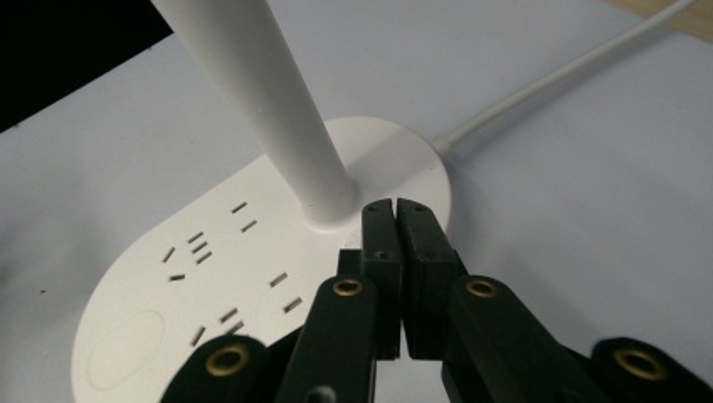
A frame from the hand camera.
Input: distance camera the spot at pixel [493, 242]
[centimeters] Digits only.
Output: 16.6
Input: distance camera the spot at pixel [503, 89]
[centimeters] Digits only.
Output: 20.9
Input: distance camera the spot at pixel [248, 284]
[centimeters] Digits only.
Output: 15.1
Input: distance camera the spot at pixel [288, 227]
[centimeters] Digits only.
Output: 16.0
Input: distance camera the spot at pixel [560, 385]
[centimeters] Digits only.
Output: 4.9
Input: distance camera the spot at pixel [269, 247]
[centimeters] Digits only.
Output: 15.7
